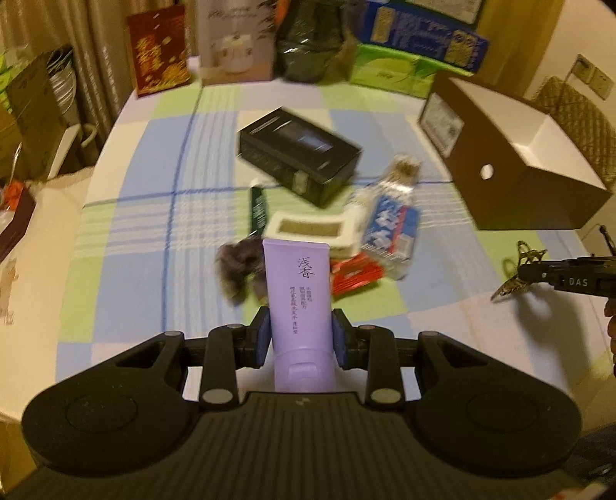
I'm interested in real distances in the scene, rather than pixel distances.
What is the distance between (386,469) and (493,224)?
0.37 metres

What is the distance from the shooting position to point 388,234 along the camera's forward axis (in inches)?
10.45

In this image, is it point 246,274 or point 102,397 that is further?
point 246,274

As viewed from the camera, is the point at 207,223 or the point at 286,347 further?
the point at 207,223

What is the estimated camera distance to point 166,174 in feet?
1.04

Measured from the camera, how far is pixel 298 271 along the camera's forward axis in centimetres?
13.4

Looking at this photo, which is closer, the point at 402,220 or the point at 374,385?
the point at 374,385

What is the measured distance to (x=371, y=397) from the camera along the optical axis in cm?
6.1

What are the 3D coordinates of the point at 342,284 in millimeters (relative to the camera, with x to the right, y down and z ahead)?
(34, 33, 241)

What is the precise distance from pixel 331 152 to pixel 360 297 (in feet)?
0.51

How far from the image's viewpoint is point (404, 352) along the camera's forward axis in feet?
0.30

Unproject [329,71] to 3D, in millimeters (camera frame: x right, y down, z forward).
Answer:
(56, -365, 525)

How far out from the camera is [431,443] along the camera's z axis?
1.68 inches

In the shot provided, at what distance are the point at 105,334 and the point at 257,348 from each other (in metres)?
0.19

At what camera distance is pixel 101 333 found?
0.668ft

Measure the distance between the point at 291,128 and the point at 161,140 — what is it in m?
0.19

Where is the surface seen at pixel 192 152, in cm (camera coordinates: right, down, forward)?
(-14.4, -12.2, 34.3)

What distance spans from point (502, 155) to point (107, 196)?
47.6cm

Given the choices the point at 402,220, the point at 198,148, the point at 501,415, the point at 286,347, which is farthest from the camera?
the point at 198,148

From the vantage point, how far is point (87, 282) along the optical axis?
228 millimetres

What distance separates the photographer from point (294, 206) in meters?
0.31

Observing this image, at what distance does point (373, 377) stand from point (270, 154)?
27.1 cm

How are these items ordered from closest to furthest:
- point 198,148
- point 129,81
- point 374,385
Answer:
point 374,385 < point 198,148 < point 129,81
